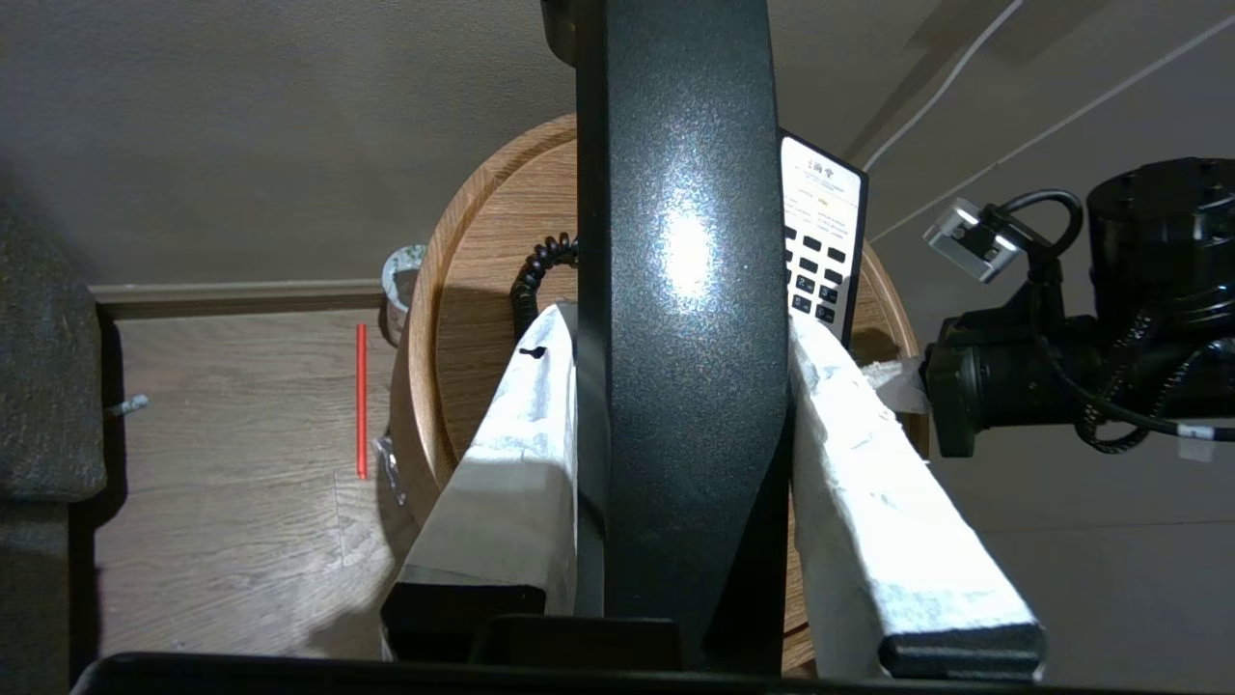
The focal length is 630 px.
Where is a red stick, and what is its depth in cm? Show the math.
Location: (362, 329)
Edge pixels: (361, 323), (361, 479)
Span in the image = 479 - 323 = 156 px
Actual span: about 23.5 cm
Depth = focal length * actual span / span in the image = 630 * 23.5 / 156 = 94.9 cm
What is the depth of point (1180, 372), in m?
0.279
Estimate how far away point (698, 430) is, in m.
0.091
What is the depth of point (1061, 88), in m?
0.713
